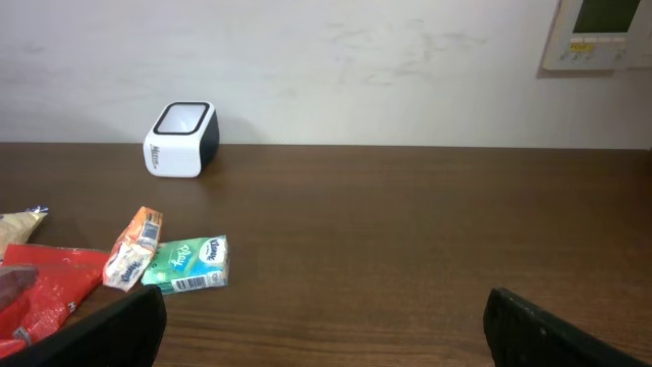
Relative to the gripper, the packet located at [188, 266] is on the left.
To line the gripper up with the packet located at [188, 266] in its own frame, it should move 129 mm left and 132 mm down.
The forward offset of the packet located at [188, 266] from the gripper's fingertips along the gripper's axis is 179 mm.
